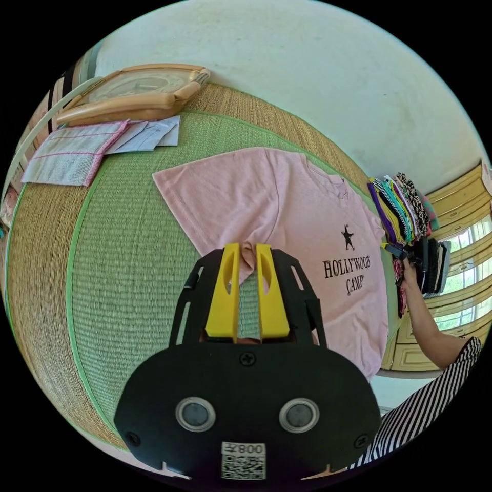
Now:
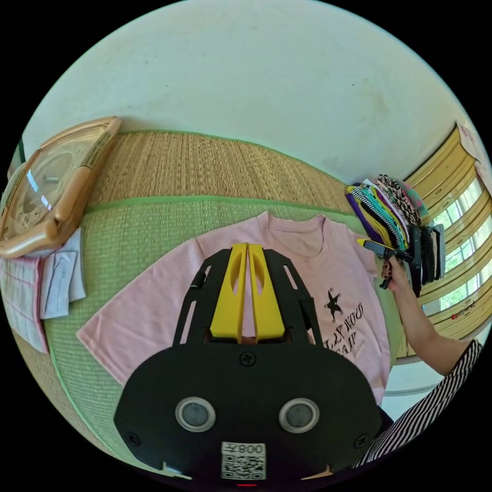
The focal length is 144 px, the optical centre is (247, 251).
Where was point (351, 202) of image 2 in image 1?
[371, 190]
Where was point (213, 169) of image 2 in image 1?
[274, 121]
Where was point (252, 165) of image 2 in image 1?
[299, 130]
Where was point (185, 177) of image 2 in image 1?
[256, 118]
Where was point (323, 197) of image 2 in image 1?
[348, 172]
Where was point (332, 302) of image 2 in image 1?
[347, 234]
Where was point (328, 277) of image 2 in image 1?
[345, 216]
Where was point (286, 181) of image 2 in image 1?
[322, 149]
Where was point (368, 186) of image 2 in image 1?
[388, 180]
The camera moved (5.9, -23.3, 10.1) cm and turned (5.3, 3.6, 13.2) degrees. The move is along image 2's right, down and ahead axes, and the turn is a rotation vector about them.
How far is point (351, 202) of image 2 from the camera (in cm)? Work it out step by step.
Match in image 1: (371, 190)
Lens distortion: too large to triangulate
Estimated depth ≈ 71.4 cm
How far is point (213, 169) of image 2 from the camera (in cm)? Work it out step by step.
Match in image 1: (274, 121)
Lens distortion: too large to triangulate
Estimated depth ≈ 35.5 cm
